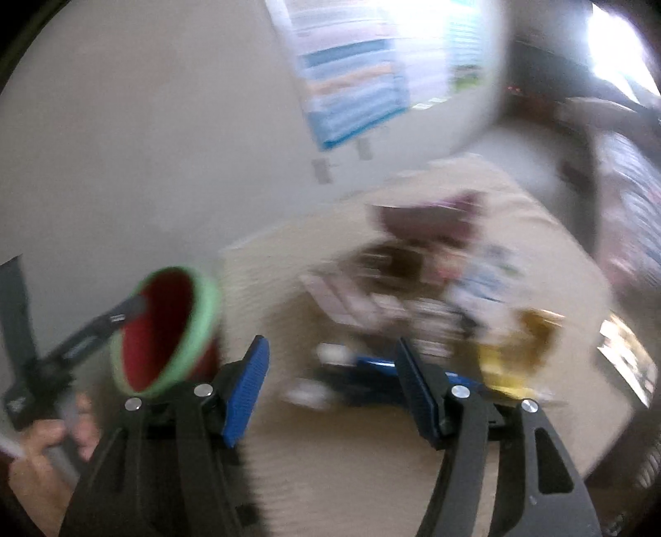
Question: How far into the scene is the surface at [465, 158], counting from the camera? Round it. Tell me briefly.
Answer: Estimated at 42 centimeters.

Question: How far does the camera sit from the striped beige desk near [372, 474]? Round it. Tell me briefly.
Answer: Looks like 19 centimeters.

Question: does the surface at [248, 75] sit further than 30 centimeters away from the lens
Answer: yes

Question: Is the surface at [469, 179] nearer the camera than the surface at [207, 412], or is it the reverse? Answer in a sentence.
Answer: The surface at [207, 412] sits closer.

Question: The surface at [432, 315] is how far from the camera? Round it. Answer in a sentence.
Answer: It's about 21 centimeters away.

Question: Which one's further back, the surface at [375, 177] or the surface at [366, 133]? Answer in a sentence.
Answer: The surface at [375, 177] is further away.

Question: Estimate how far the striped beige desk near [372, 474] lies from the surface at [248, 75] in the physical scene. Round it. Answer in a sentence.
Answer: It's about 68 centimeters.

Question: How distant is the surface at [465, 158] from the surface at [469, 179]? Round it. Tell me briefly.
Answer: Roughly 8 centimeters in a straight line.

